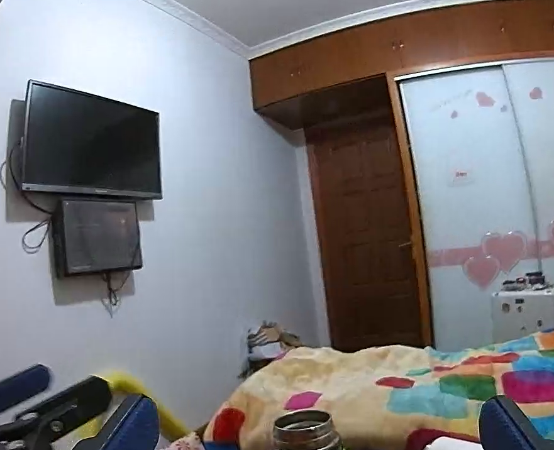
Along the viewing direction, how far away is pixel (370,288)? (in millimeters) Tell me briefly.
The distance between the lens and pixel (370,288) is 3004 mm.
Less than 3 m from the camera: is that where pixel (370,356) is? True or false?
true
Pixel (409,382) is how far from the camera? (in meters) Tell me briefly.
Along the camera's viewing axis, pixel (409,382) is 0.868 m out.
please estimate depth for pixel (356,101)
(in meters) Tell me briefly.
Looking through the camera, pixel (356,101) is about 2.811 m away.
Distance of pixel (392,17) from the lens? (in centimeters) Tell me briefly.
Relative to the camera, pixel (392,17) sits at a depth of 234.8 cm.
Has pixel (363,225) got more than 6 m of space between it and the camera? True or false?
false
